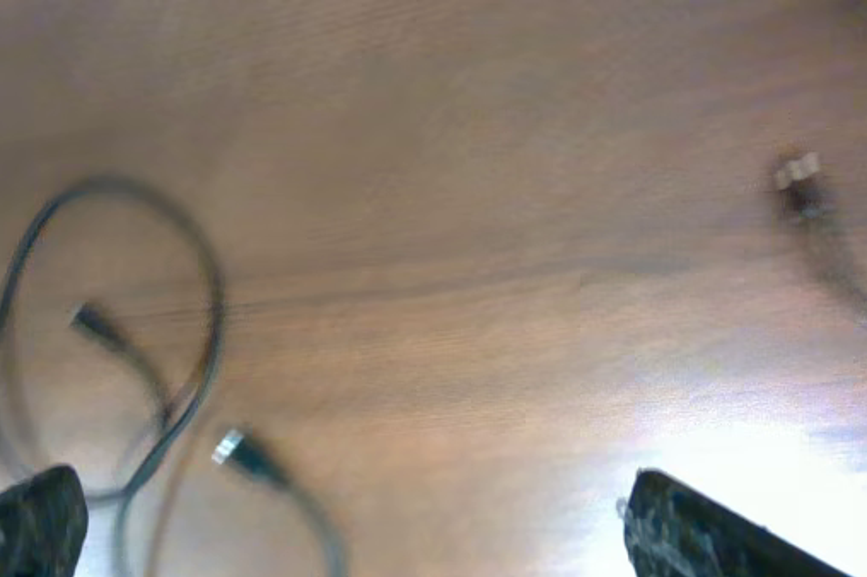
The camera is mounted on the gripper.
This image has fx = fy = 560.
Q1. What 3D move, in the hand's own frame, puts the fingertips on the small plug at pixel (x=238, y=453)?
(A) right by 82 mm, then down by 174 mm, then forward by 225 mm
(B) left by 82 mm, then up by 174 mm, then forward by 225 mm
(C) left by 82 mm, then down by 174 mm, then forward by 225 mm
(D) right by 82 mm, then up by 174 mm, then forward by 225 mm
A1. (C) left by 82 mm, then down by 174 mm, then forward by 225 mm

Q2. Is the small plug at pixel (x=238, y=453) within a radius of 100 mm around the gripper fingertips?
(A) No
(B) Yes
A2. (A) No

